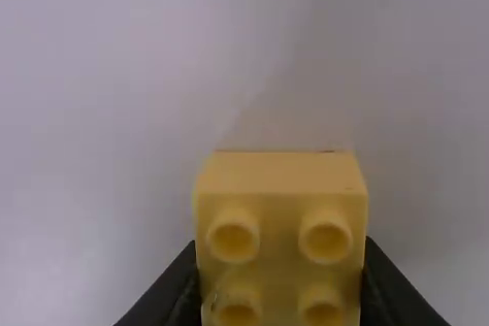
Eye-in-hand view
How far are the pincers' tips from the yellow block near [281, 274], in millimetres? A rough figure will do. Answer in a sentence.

I estimate 19 millimeters.

